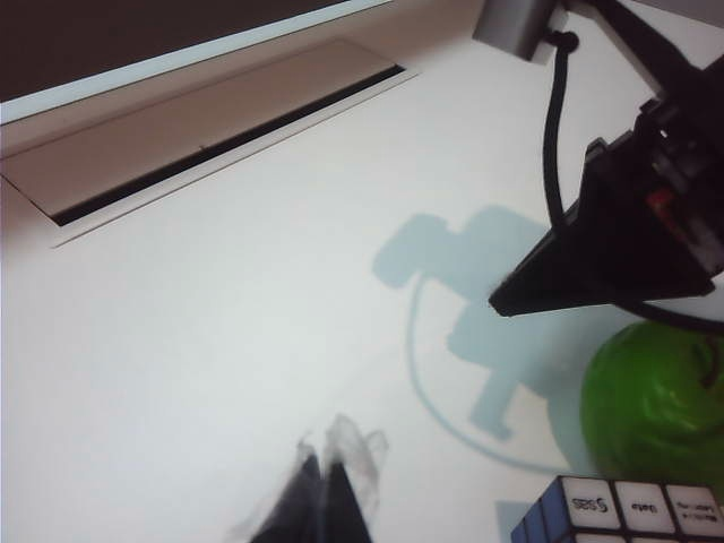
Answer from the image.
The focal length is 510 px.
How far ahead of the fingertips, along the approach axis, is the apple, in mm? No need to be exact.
93 mm
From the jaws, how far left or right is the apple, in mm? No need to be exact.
right: 120 mm
